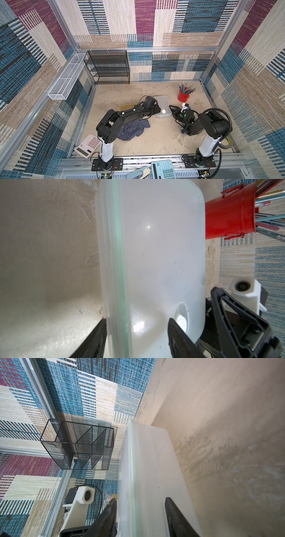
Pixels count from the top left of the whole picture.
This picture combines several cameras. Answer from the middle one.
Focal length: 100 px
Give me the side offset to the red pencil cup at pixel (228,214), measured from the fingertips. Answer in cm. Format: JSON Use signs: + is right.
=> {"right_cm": 19.2}
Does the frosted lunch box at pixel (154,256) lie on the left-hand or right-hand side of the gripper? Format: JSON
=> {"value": "right"}
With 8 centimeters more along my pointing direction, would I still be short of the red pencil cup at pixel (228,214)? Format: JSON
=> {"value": true}
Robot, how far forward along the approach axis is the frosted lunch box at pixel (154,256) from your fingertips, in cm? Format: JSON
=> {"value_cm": 3.5}
